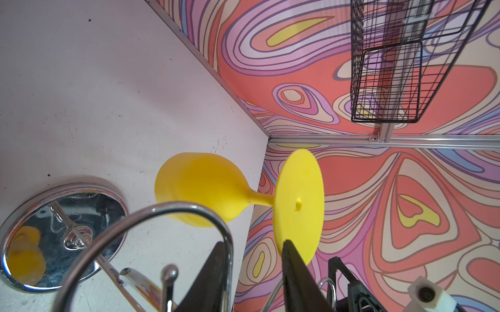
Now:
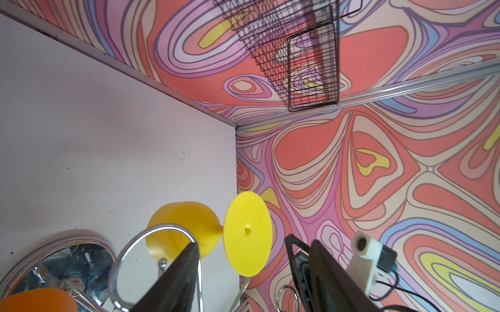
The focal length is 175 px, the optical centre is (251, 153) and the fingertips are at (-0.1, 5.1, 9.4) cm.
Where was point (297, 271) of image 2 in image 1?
[353, 304]
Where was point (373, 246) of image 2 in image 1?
[445, 302]
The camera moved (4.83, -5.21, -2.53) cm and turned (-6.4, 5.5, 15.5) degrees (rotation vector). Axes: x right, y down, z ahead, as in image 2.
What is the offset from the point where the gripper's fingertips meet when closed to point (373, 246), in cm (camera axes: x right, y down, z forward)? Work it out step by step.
Same point in image 1: (445, 302)
Lens distortion: small
With the camera's turn undone = (445, 302) rotated by (6.4, -5.5, -15.5) degrees = (425, 215)
Parallax in x = 425 - 373 = 52 px
Pixels from centre = 425 - 251 = 174 px
Depth = (focal length × move right - pixels from centre × move ahead) / parallax = (175 × 4.83 - 174 × (-2.53)) / 52 = (845.25 - (-440.22)) / 52 = 1285.47 / 52 = 24.7 cm
Right of the camera ≈ 17.3 cm
Down from the camera ≈ 12.3 cm
From the fingertips = (right, down, depth) - fingertips = (17.3, 12.3, 24.7) - (-0.1, 5.1, 9.4) = (17.4, 7.2, 15.3) cm
Between the fingers? no
